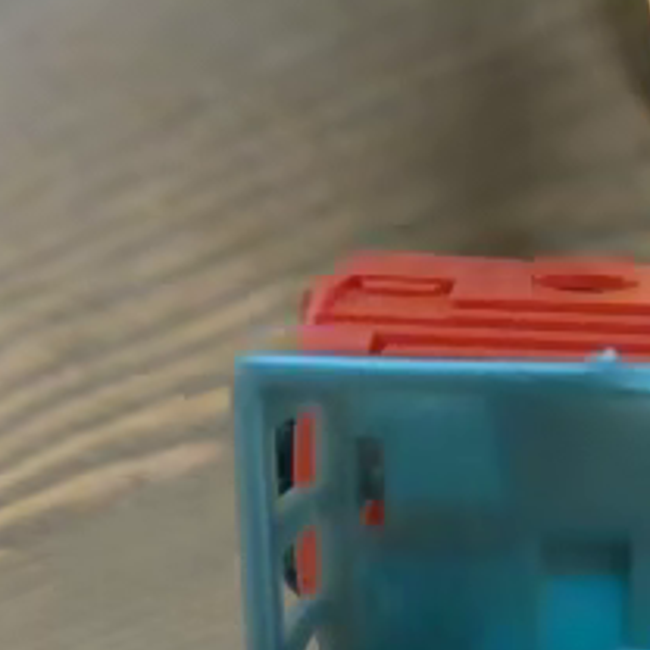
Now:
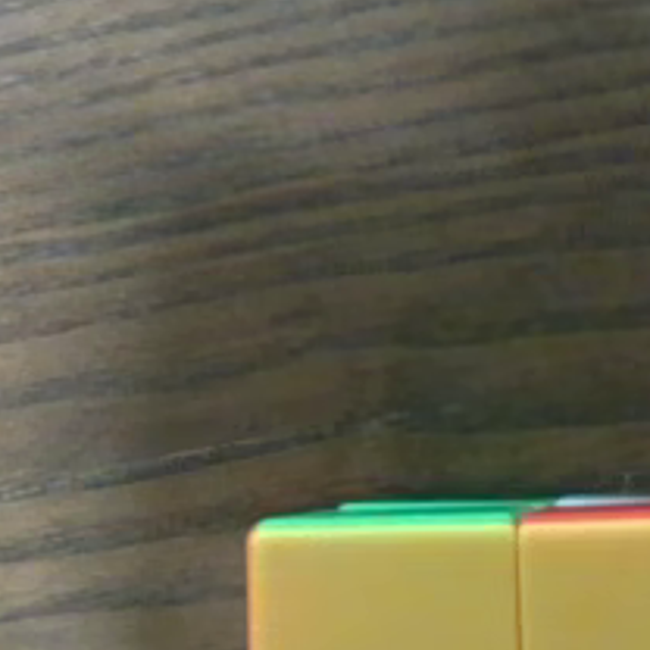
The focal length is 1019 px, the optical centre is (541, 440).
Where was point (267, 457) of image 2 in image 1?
out of view
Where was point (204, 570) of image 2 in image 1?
[559, 65]
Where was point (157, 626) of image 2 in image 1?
[540, 103]
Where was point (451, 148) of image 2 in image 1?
out of view
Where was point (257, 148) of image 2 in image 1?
out of view
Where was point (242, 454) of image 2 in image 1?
out of view
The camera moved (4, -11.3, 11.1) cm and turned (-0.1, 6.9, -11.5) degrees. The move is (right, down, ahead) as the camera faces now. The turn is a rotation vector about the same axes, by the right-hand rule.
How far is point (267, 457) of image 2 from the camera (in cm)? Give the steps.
In image 1: out of view, so can't triangulate
Estimated depth ≈ 14.2 cm
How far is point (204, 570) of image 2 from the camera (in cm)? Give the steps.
In image 1: (559, 65)
Lens distortion: small
Without the rotation = (559, 65) rotated by (0.1, -6.9, 11.5) degrees = (512, 62)
Disparity in y = 62 - 570 = -508 px
Pixels from centre = 62 - 440 = -378 px
Depth = (focal length · move down - pixels from centre · move ahead) / disparity = (1019 · (-11.3) - (-378) · 11.1) / (-508) = (-11514.7 - (-4195.8)) / (-508) = -7318.9 / (-508) = 14.4 cm
